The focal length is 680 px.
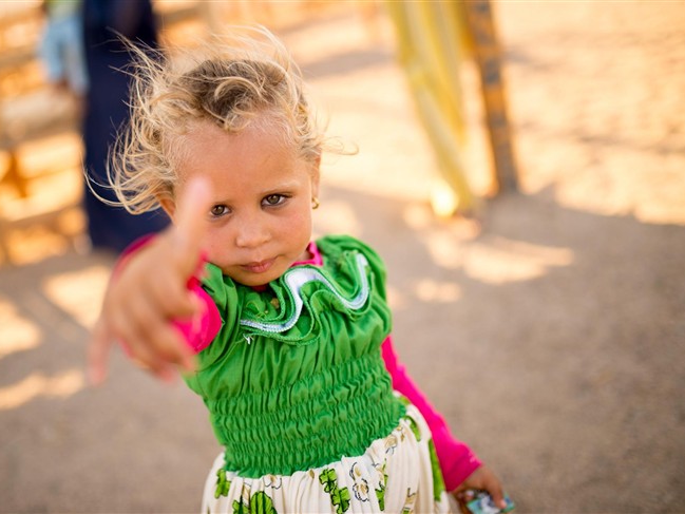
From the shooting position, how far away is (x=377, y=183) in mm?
5141

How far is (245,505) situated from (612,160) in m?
3.68

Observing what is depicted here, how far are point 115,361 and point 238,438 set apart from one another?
7.80 feet

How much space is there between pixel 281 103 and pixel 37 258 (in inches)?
171

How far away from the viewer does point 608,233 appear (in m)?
3.61

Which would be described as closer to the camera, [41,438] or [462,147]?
[41,438]

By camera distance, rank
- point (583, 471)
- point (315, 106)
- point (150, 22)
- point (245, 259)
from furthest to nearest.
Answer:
point (150, 22), point (583, 471), point (315, 106), point (245, 259)

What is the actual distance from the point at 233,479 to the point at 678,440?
1579 millimetres

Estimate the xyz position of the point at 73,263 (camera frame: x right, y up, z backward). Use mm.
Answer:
(-1957, -46, -4915)

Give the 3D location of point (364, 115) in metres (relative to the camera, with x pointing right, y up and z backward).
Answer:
(0.21, 1.38, -6.64)

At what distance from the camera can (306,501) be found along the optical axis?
1.35m

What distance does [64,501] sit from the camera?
2610mm

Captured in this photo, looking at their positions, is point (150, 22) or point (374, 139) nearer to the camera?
point (150, 22)

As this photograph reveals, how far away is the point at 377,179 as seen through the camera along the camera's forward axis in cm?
520

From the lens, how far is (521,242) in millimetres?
3789

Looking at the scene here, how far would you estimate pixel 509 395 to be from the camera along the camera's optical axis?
8.83 ft

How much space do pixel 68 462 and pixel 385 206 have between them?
267 centimetres

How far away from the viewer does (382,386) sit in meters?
1.47

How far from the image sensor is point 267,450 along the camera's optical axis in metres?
1.39

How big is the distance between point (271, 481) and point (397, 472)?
0.27 meters

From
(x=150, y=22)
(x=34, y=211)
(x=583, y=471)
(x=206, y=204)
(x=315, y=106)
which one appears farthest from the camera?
(x=34, y=211)

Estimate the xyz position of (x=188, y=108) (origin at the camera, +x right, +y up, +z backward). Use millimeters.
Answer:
(-291, 281, -1281)

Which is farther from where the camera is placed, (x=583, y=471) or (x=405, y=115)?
(x=405, y=115)
